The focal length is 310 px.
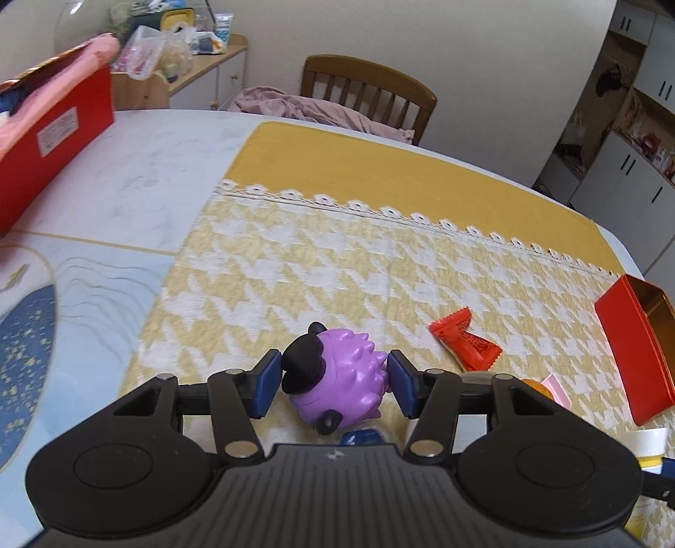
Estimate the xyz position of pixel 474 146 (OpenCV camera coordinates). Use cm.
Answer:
(56.3, -54.4, 110.1)

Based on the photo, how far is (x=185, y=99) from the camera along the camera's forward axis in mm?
496

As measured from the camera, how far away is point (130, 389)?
160 millimetres

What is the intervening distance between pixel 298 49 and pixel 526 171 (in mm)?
1070

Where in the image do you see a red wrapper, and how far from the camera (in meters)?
(464, 344), 0.216 meters

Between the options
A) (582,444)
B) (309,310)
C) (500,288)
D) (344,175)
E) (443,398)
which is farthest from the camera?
(344,175)

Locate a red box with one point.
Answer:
[47,139]

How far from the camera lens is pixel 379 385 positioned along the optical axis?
0.135 metres

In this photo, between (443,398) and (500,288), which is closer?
(443,398)

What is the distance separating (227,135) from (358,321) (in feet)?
1.038

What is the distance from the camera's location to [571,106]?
888 mm

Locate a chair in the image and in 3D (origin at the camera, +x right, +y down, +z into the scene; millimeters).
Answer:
(375, 76), at (129, -652, 844)

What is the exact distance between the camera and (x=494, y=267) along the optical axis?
310 millimetres

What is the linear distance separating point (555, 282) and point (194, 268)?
15.54 inches

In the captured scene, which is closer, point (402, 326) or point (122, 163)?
point (402, 326)

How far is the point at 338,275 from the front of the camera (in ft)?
0.840

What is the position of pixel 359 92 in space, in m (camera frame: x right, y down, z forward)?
(0.083, -0.634, 0.921)

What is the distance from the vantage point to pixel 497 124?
101.8cm

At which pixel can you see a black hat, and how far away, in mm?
(303, 362), 134 mm

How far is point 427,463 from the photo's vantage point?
56mm

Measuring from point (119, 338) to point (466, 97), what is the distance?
48.43 inches
